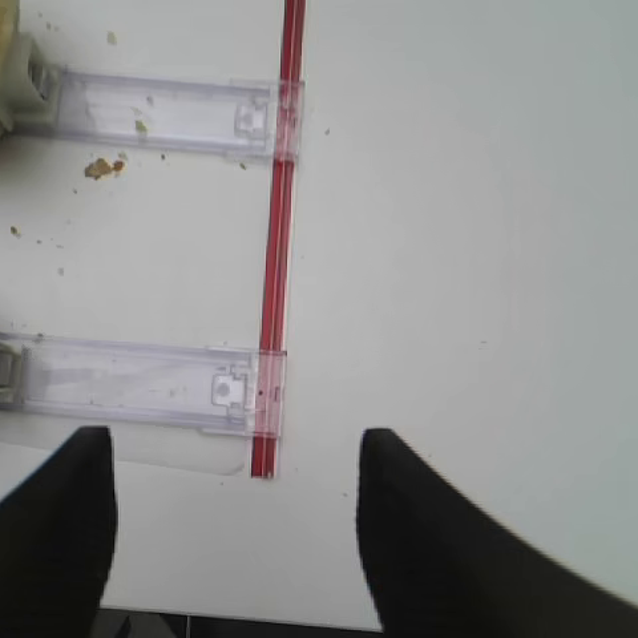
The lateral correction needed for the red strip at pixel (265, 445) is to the right.
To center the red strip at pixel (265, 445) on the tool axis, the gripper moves 1.3 centimeters right and 9.3 centimeters down.
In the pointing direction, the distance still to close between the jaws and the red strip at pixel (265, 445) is 14.5 centimeters.
